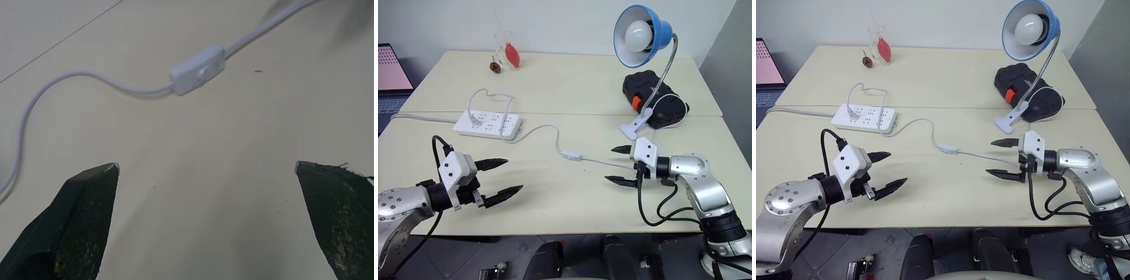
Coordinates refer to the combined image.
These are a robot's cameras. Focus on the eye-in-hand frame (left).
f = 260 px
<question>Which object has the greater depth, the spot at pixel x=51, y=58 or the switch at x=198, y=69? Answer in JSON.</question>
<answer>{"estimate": "spot at pixel x=51, y=58"}</answer>
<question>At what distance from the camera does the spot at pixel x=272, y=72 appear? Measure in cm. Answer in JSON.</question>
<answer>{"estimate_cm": 23.9}</answer>
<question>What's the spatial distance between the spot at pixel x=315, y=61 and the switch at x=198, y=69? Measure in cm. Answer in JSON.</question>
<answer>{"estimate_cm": 11.2}</answer>
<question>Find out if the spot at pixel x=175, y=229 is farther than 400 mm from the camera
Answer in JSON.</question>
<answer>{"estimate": false}</answer>
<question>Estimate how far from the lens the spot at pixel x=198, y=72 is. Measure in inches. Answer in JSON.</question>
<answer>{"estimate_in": 9.0}</answer>
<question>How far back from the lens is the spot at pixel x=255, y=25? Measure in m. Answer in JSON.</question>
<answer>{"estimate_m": 0.278}</answer>
